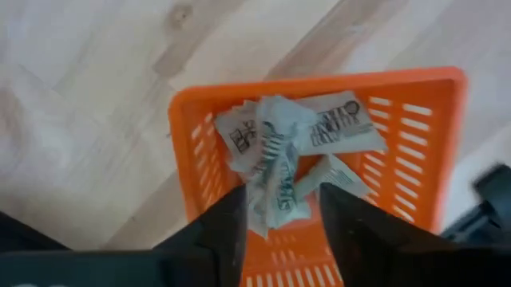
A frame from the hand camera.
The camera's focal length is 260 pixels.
Q: Which vertical way does the arm shift, in its camera's picture, to aim straight at the orange basket at (412, 99)?
A: up
Q: What's the tool-frame vertical offset between the gripper's line and the white sachet at (343, 134)?
A: up by 1.6 cm
Q: How far laterally do the gripper fingers have to travel to be aligned with the white sachet at (343, 134)?
A: right by 3.4 cm
Q: How far in front of the tool tip does the white sachet at (343, 134) sit along the gripper's axis, ignoring sideways offset?
A: 3.1 cm
Q: In this picture, how far from the camera is the orange basket at (412, 99)?
A: 11.5 cm
